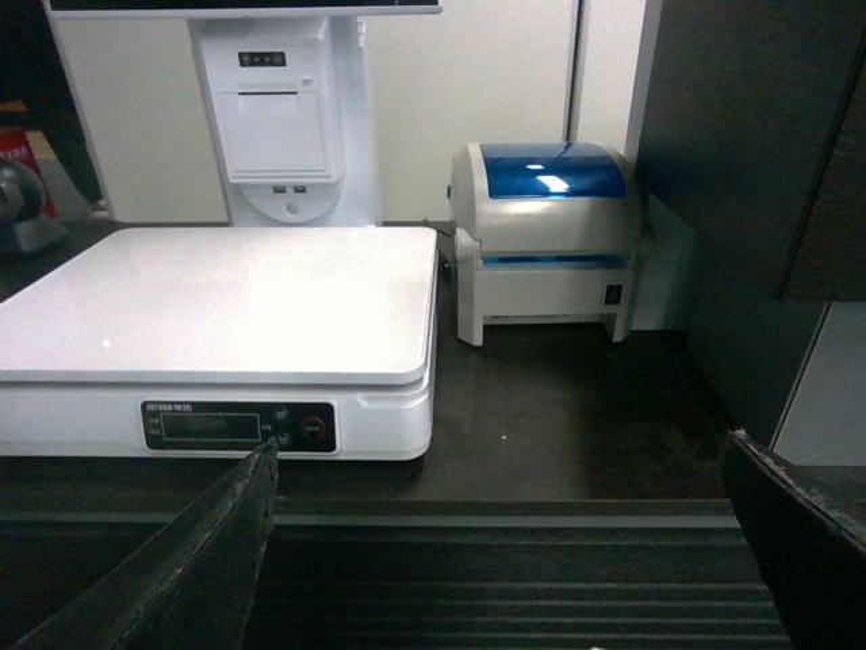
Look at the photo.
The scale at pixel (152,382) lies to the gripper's left.
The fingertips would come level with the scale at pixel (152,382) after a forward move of 8.5in.
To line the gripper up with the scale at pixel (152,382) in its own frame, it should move 7.9in to the left and 5.3in down.
